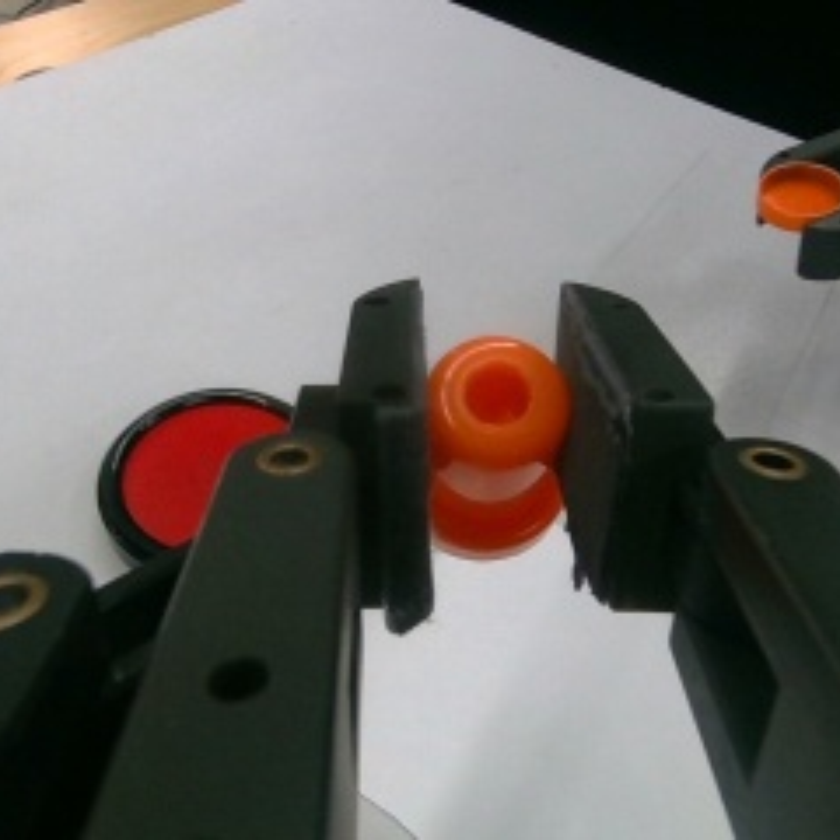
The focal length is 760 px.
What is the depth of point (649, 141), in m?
0.430
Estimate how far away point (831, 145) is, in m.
0.251
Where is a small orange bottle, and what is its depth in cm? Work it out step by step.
Pixel: (495, 386)
Edge pixels: (498, 337), (498, 558)
Size in the image = 558 - 337 = 221 px
Real size ≈ 3.0 cm
Depth = focal length · real size / size in the image = 760 · 3.0 / 221 = 10.3 cm
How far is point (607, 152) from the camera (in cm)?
41.4
